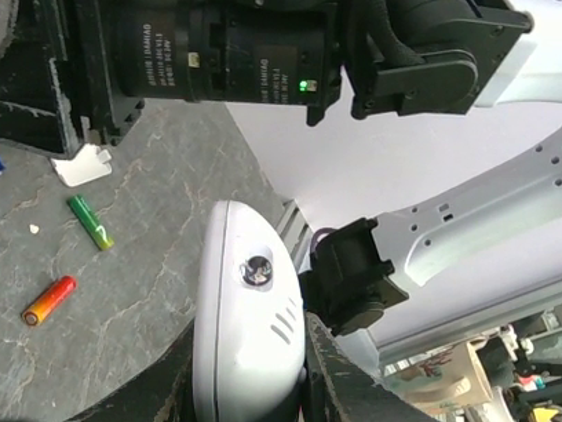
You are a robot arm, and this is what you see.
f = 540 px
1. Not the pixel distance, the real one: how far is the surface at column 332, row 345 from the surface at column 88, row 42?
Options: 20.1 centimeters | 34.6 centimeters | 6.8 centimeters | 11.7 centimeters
20.1 centimeters
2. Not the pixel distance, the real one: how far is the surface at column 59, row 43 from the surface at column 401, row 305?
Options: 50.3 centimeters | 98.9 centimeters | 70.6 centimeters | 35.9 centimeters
70.6 centimeters
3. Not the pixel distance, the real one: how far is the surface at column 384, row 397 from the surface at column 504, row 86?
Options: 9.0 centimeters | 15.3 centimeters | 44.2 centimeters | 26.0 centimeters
26.0 centimeters
